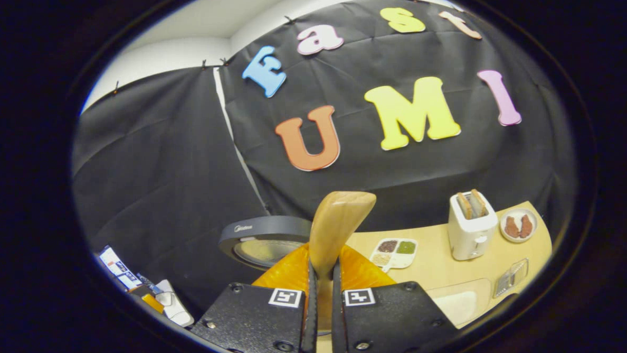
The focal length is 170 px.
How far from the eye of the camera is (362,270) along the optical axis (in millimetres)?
90

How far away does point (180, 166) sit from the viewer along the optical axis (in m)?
0.838

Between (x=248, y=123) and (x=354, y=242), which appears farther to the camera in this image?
(x=248, y=123)

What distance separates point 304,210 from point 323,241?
2.782ft

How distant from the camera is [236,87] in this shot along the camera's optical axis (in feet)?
2.704

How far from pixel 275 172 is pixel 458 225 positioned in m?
0.865

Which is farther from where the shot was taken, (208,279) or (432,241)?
(208,279)

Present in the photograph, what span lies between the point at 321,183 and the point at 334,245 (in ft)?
2.439

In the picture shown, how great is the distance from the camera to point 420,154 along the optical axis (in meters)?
0.602

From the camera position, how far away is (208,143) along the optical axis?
81.4 centimetres

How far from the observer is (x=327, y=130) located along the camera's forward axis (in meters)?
0.744

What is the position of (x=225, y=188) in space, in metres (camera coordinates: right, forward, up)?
(-0.504, 0.875, -0.080)

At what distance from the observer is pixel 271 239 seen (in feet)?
0.792

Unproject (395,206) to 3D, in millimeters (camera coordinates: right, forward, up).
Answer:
(374, 703, -158)

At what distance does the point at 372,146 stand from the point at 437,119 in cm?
32.6

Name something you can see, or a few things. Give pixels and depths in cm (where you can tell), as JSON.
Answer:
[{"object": "small plate", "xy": [518, 225]}, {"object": "white toaster", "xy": [472, 226]}, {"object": "cooker lid", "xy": [264, 239], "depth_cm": 24.1}]

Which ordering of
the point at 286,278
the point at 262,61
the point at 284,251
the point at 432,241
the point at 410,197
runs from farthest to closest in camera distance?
1. the point at 262,61
2. the point at 410,197
3. the point at 432,241
4. the point at 284,251
5. the point at 286,278

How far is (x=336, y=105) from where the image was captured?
0.695 m
